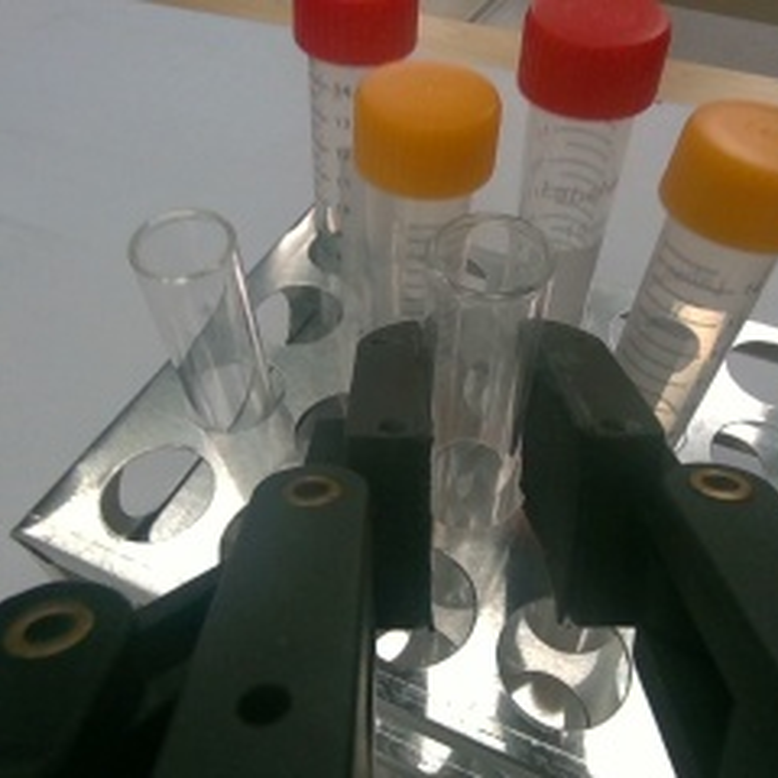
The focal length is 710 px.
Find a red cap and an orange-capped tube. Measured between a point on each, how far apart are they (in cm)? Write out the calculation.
Red cap: pixel (594, 43), depth ≈ 9.5 cm
Orange-capped tube: pixel (756, 173), depth ≈ 8.4 cm
Offset across the image ≈ 2.7 cm
Depth offset = 9.5 - 8.4 = 1.1 cm
Distance = √(offset across the image² + depth offset²) = √(2.7² + 1.1²) = 2.9 cm
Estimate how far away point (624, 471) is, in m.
0.077
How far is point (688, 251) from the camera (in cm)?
9.5
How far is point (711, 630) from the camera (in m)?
0.061
